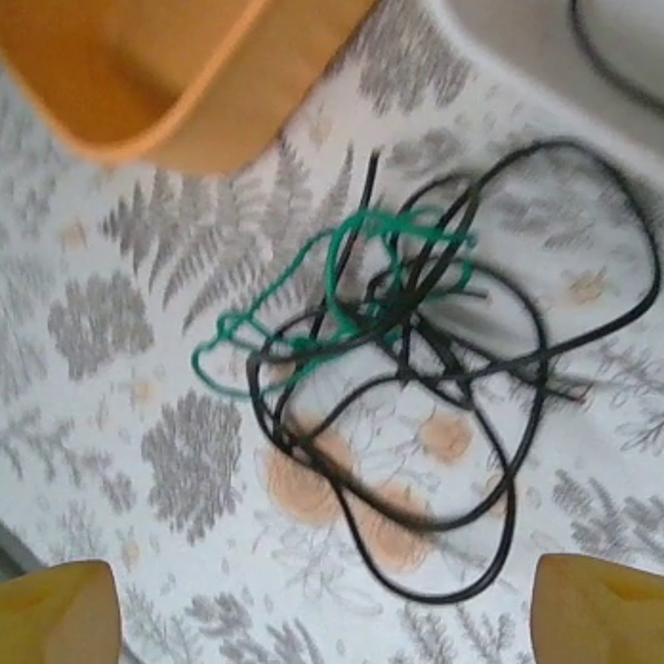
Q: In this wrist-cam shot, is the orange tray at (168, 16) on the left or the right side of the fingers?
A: left
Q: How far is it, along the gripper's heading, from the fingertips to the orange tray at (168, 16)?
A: 0.322 m
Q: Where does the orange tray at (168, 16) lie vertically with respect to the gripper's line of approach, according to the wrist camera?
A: 0.048 m up
